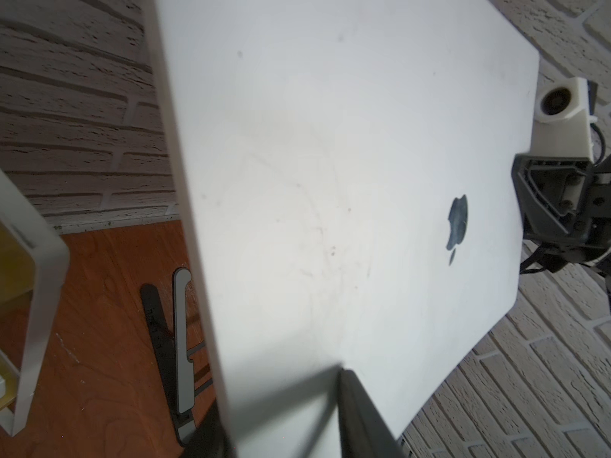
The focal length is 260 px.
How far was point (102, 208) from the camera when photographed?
464 millimetres

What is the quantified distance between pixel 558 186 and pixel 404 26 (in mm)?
251

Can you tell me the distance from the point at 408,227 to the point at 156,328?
0.471m

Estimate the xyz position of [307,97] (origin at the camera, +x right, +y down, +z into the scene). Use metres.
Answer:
(0.000, -0.031, 0.066)

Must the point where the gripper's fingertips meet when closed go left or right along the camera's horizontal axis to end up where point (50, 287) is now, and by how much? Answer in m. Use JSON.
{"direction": "left", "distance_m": 0.114}

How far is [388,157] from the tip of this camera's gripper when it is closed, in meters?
0.084

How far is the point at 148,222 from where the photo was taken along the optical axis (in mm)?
534

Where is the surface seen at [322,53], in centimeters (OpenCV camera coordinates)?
(0.4, -4.3, 6.8)

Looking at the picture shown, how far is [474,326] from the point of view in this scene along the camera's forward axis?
205 mm

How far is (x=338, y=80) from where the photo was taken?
73mm

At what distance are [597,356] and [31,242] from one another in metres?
0.760

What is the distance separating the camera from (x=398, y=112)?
3.81 inches

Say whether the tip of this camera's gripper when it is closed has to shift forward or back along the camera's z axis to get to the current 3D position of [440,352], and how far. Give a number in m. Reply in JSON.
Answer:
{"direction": "forward", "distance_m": 0.067}

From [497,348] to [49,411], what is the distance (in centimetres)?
76.4

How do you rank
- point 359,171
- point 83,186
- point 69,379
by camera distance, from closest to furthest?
point 359,171 < point 69,379 < point 83,186

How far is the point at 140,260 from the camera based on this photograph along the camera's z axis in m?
0.478

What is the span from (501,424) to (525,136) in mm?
599

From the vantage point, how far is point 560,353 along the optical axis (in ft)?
1.637

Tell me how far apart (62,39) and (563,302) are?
81.8 centimetres

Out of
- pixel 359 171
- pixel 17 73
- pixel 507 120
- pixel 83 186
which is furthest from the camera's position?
pixel 83 186

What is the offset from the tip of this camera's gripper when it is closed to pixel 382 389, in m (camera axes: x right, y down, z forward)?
(0.038, 0.013, 0.018)

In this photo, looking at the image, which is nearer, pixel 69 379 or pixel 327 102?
pixel 327 102

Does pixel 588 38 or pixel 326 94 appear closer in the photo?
pixel 326 94

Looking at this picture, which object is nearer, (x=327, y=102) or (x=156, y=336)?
(x=327, y=102)

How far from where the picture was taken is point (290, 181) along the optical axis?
0.065m

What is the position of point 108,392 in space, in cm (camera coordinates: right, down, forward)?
(-28.3, 21.9, 34.9)

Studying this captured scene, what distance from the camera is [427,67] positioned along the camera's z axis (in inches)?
4.26
